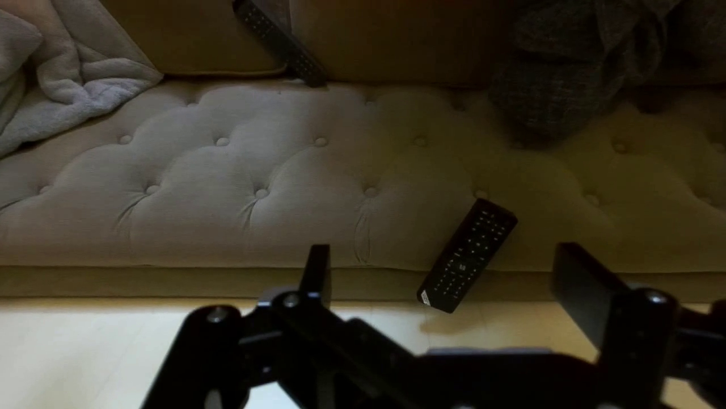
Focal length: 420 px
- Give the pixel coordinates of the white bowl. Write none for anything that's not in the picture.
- none
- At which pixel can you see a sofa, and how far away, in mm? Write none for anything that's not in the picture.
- (397, 46), 700mm
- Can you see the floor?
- yes
